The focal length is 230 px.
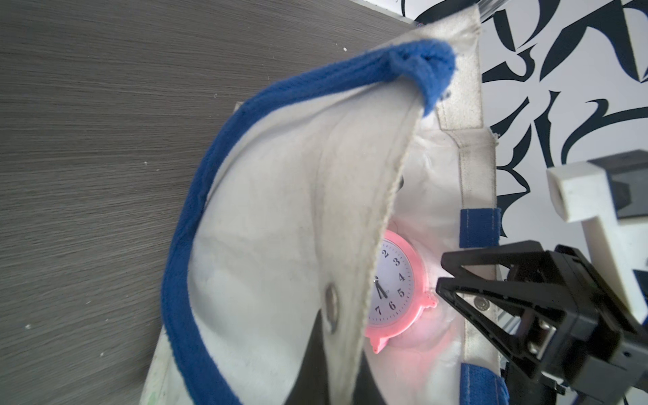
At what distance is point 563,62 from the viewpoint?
513mm

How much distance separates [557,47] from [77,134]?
86.9 centimetres

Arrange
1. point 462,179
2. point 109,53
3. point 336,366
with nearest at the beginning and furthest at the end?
point 336,366, point 462,179, point 109,53

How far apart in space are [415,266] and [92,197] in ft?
1.067

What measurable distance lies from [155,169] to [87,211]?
0.220ft

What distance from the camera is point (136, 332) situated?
0.224m

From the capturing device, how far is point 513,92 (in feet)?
1.963

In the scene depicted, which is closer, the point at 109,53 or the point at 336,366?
the point at 336,366

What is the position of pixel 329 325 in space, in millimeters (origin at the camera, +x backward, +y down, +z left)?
(-76, 41, 0)

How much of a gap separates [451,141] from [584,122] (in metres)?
0.547

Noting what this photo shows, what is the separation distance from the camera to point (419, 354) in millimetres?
222

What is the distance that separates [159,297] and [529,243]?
35.2 cm

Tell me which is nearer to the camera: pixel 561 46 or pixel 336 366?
pixel 336 366

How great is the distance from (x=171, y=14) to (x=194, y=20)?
2.6 centimetres

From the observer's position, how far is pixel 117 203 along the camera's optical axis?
231 millimetres

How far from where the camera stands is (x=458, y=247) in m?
0.227

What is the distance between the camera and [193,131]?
0.278 meters

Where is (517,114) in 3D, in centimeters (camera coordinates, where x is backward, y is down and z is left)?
(-59.9, -19.9, -49.8)

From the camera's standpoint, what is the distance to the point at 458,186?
0.223 metres

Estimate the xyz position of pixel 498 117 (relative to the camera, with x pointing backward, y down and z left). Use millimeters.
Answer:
(-635, -202, -475)

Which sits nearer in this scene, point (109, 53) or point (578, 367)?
point (578, 367)

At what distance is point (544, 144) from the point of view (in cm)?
56.5

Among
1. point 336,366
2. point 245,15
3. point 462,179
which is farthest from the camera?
point 245,15
